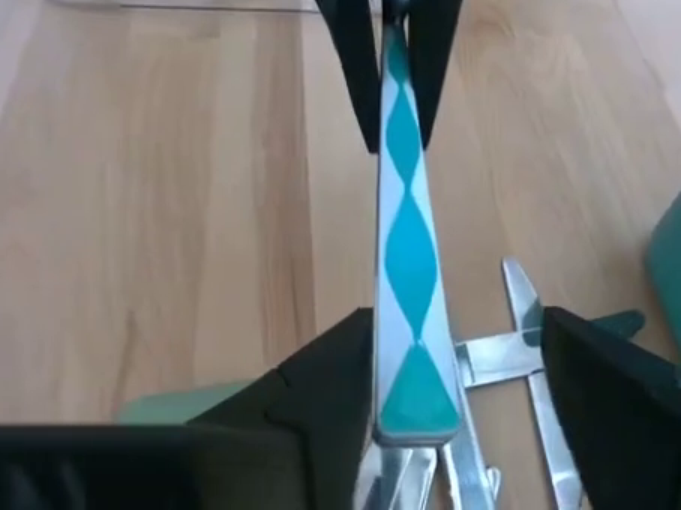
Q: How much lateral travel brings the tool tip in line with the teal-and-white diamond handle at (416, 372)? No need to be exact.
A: 1 centimetre to the left
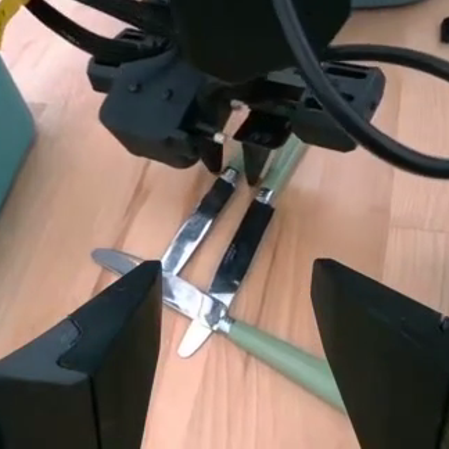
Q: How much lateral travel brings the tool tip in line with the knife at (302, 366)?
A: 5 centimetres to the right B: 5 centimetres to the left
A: A
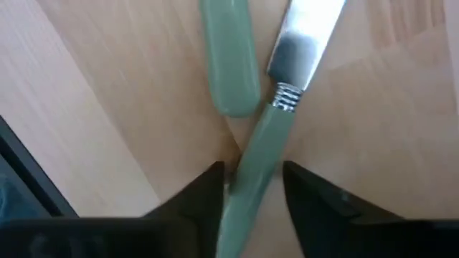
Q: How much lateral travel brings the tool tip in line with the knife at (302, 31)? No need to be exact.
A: 1 centimetre to the right
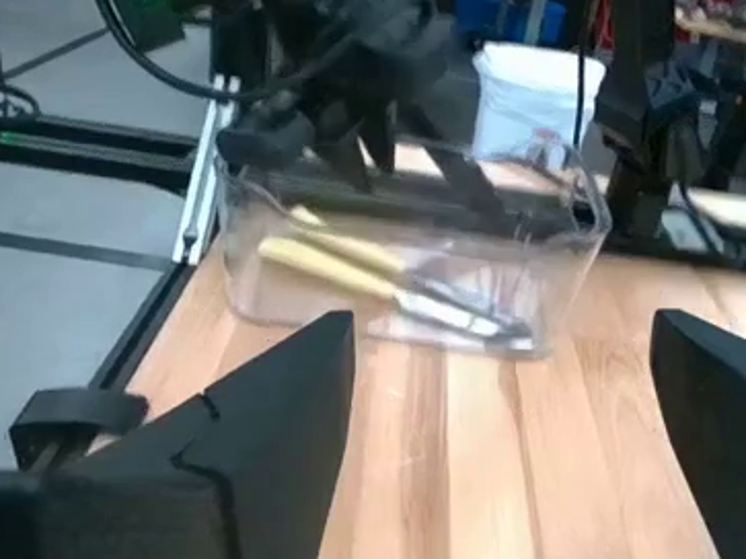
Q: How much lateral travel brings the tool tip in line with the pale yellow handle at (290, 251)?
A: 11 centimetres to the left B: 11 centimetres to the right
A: A
